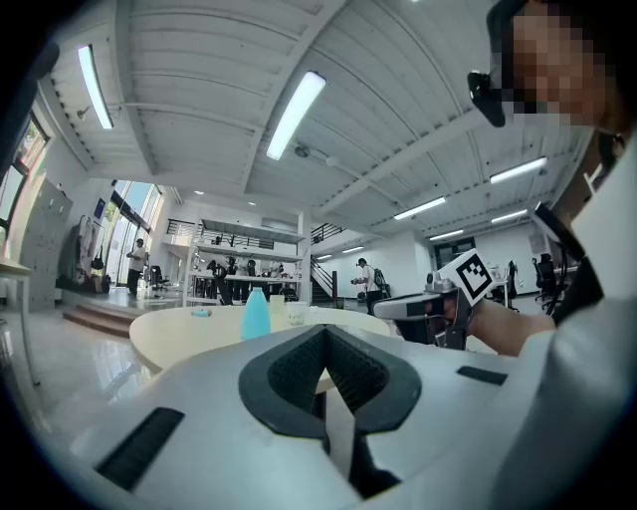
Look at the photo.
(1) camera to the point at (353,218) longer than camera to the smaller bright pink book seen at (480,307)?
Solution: not in frame
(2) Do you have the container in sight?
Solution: yep
